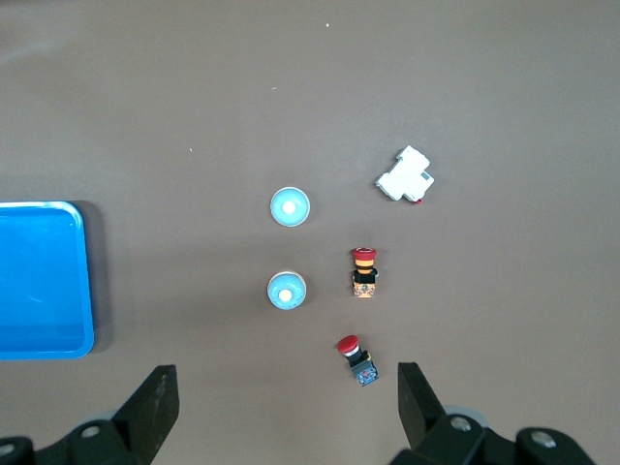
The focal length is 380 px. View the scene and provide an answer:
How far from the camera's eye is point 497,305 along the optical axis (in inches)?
24.63

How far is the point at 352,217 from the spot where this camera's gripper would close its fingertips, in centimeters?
46.7

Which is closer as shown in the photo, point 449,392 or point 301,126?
point 301,126

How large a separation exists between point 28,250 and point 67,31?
1.197 feet

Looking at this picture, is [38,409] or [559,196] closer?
[559,196]

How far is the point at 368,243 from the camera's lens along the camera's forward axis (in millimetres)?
620

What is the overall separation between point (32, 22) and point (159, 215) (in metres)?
0.36

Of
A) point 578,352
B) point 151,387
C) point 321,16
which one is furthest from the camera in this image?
point 578,352

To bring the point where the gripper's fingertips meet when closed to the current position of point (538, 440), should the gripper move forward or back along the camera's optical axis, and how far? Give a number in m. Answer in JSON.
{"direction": "back", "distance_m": 0.069}

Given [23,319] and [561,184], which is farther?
[23,319]

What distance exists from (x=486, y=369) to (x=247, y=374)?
41.2cm

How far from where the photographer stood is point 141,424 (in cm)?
11.8

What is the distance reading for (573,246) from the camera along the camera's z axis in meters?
0.61

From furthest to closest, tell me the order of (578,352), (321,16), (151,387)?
(578,352) → (321,16) → (151,387)

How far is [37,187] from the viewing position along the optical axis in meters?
0.62

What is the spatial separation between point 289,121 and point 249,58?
0.12 meters

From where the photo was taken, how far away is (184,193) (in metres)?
0.62

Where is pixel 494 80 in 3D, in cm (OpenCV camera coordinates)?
(28.8, -24.2, 58.7)

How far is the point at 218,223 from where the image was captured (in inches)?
24.50

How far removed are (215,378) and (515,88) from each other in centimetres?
69.1

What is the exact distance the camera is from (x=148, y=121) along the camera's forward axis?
606 millimetres

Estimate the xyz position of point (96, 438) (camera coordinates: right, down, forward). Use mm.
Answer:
(-58, 55, 100)

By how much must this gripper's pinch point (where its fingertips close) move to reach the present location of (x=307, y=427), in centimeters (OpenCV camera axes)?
(0.2, 28.2, 49.4)

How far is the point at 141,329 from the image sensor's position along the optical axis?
64.5 centimetres

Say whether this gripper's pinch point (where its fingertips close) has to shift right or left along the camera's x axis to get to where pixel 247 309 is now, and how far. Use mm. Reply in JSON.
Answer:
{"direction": "left", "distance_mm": 99}

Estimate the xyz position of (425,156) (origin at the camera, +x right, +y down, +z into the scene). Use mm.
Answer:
(182, -125, 602)

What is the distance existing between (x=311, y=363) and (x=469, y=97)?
509 millimetres
